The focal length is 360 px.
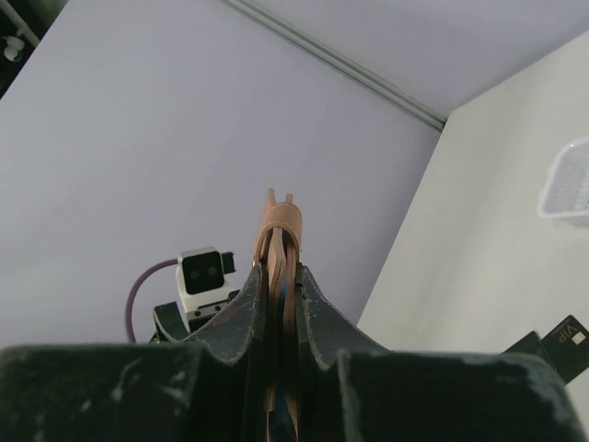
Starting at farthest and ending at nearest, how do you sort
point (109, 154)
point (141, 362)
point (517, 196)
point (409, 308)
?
point (109, 154) → point (409, 308) → point (517, 196) → point (141, 362)

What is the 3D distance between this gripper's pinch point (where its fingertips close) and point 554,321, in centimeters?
37.3

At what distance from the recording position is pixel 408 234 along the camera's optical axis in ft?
2.62

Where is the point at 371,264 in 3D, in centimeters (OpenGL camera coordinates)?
(19.5, -10.3, -91.4)

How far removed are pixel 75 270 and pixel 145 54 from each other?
1.709 ft

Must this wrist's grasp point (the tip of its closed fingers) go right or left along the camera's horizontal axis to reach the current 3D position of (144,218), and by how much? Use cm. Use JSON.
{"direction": "left", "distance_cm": 33.6}

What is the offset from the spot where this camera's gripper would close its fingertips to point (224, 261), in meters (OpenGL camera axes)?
(-0.070, -0.020, -0.232)

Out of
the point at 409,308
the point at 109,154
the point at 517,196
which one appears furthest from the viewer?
the point at 109,154

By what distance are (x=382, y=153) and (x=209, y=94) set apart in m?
0.46

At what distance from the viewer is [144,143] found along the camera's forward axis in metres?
0.83

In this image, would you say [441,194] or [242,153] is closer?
[441,194]

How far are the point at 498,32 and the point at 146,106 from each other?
2.438ft

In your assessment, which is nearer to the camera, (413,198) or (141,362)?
(141,362)

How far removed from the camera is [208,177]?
85.2cm

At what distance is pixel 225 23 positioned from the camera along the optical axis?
890mm

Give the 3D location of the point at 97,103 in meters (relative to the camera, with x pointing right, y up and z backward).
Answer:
(-0.450, 0.275, -0.815)

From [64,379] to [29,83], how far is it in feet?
3.30

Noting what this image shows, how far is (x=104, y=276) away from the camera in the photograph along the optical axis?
0.79 m

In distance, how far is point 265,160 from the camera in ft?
2.89

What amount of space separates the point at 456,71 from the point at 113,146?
783mm

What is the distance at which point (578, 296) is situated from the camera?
1.210 ft

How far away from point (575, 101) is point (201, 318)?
0.58m

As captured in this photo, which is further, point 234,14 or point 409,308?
point 234,14

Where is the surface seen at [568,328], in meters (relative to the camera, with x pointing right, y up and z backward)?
(0.279, -0.106, -0.362)

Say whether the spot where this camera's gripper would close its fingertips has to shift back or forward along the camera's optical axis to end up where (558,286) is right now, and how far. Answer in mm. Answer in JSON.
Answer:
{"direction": "forward", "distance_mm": 246}

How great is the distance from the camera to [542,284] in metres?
0.41

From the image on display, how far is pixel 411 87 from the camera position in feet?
2.94
